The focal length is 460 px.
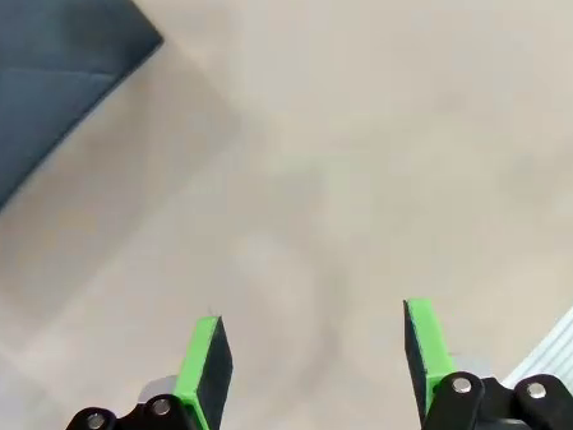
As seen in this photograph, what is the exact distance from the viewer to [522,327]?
0.369 metres

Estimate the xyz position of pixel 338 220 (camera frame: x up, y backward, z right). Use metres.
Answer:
(-0.003, -0.298, 0.034)

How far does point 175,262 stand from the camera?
28.1 centimetres

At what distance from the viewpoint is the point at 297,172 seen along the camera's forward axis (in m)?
0.283

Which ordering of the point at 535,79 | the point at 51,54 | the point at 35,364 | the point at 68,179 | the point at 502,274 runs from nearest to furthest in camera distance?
the point at 51,54 < the point at 68,179 < the point at 35,364 < the point at 535,79 < the point at 502,274

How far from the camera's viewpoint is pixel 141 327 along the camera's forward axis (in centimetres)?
28.7

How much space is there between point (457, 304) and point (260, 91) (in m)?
0.220

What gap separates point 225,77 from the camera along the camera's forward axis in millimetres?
257

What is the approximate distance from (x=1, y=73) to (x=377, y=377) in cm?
32.1

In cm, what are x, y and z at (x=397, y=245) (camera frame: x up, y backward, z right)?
(-2.1, -31.3, 7.6)

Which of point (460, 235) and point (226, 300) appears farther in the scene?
point (460, 235)

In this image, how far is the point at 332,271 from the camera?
1.007 ft

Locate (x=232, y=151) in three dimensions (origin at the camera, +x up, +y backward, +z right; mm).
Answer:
(37, -270, -32)

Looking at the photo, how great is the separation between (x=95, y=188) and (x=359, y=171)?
163 mm

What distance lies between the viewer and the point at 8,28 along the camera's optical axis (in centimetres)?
15.9

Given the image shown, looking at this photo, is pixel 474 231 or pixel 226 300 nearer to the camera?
pixel 226 300

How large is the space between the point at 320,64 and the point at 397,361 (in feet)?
0.751

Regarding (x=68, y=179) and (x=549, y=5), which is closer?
(x=68, y=179)

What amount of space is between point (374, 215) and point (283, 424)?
0.581 ft

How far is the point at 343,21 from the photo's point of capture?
0.262 metres

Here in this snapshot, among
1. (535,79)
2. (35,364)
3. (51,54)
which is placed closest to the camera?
(51,54)

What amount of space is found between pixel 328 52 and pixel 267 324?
0.592 ft

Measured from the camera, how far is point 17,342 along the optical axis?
26.9 cm
